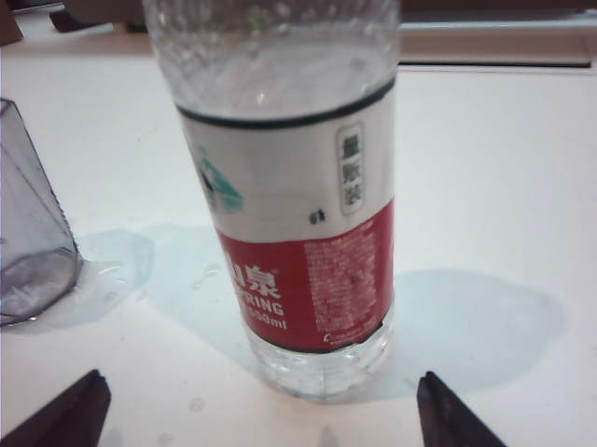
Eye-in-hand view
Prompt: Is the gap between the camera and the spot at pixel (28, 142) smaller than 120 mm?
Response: no

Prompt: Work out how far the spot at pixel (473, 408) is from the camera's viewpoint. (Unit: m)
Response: The distance between the lens and the spot at pixel (473, 408) is 0.168 m.

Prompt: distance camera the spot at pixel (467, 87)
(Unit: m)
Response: The spot at pixel (467, 87) sits 0.417 m from the camera.

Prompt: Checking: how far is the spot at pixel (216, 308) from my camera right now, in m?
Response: The distance between the lens and the spot at pixel (216, 308) is 0.225 m.

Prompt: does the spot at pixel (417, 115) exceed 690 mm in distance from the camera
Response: no

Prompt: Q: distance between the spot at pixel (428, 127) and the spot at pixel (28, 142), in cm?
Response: Taking depth into account, the spot at pixel (428, 127) and the spot at pixel (28, 142) are 28.7 cm apart.

